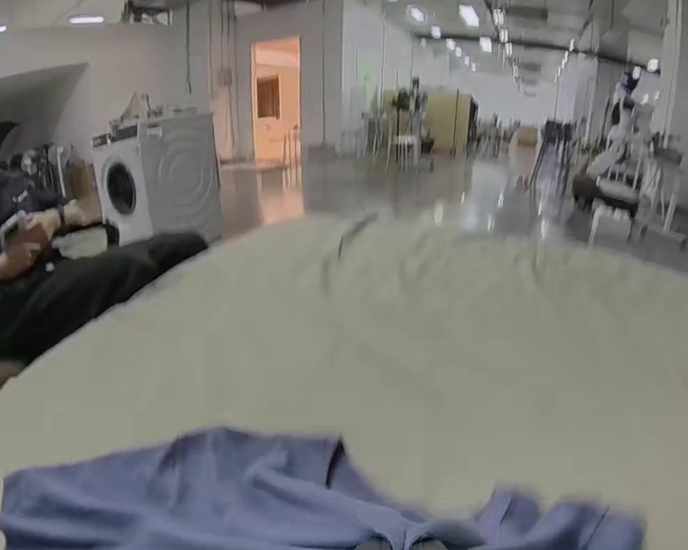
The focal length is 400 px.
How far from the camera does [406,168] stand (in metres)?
5.68

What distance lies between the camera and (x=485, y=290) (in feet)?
2.04

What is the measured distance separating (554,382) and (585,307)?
0.783 ft

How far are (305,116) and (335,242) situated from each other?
6.83 meters

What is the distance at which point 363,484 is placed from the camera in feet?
0.94

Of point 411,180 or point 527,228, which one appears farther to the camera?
point 411,180

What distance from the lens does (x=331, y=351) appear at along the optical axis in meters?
0.47

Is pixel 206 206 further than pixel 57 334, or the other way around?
pixel 206 206

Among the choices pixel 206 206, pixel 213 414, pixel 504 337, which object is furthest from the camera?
pixel 206 206

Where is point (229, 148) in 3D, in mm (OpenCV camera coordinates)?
(-2210, -2498, 7377)

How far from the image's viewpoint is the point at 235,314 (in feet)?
1.89

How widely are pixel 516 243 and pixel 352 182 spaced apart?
4.14 m

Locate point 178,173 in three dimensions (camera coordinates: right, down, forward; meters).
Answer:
(-0.978, -0.630, 2.227)

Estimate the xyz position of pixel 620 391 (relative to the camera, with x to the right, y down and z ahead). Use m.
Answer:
(0.320, 0.122, 0.368)

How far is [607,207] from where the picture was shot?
128.36 inches

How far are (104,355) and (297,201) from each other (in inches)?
145.78

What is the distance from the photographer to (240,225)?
3.08 m

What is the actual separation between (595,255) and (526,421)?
0.66m

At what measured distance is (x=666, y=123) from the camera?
4068 millimetres

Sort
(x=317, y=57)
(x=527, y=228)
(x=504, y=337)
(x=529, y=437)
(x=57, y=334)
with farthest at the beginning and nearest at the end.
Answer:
(x=317, y=57) → (x=527, y=228) → (x=57, y=334) → (x=504, y=337) → (x=529, y=437)

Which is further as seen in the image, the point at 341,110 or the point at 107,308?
the point at 341,110

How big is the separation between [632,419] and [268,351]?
434 millimetres

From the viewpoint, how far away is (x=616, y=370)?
40.6 centimetres
